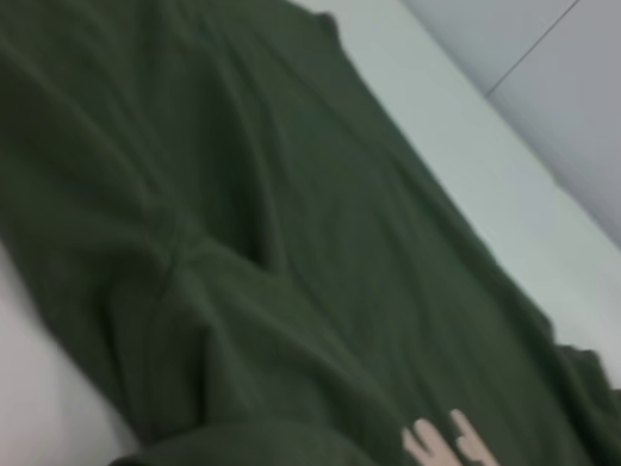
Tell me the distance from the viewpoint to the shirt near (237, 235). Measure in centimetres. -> 34.9
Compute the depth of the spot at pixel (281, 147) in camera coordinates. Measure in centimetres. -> 46.1
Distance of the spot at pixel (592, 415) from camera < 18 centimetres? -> no
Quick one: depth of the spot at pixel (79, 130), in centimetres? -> 28.5
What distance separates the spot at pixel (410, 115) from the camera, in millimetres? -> 732
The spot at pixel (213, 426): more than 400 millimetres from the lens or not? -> no
